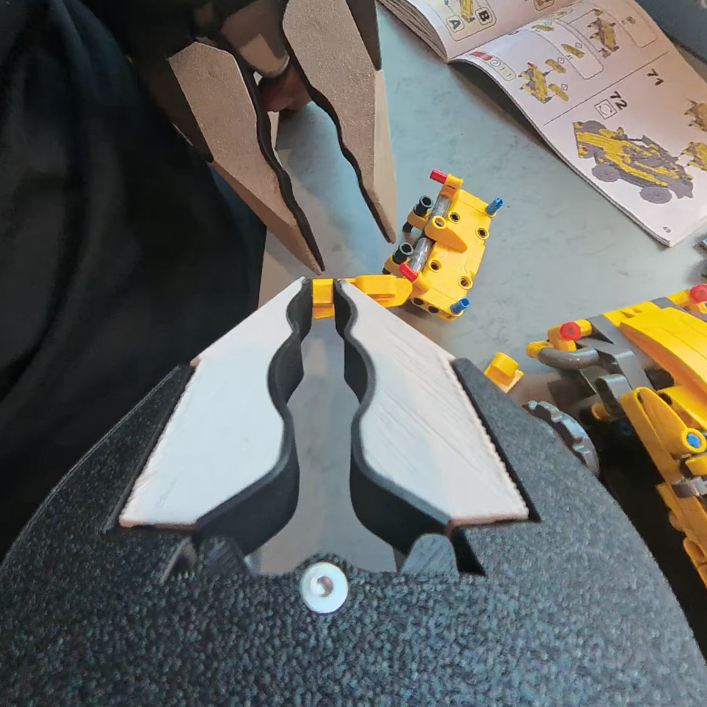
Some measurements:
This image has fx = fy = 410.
Could you estimate how far the surface at column 208, row 179 is from the camera? Tell me briefly. Answer: Close to 8.9 in.
The surface at column 487, row 149 is how far from the camera? Tell me briefly. Answer: 9.8 in from the camera.
Find out if the surface at column 261, row 155 is farther than 4 in from the camera
Reply YES or NO. Answer: YES
Please determine how far apart the surface at column 261, row 155 and the surface at column 515, row 423 are. Tell me briefly. Answer: Around 5.4 in.
Tell me how far it is between the surface at column 208, row 179 and the surface at column 698, row 21. Answer in a sentence. Answer: My estimate is 13.4 in.
quick check: the surface at column 454, row 482 or the surface at column 698, row 21 closer to cam? Answer in a sentence. Answer: The surface at column 454, row 482 is closer.
between the surface at column 515, row 423 and the surface at column 385, row 227 which is further from camera
Answer in a sentence. Answer: The surface at column 385, row 227 is further.
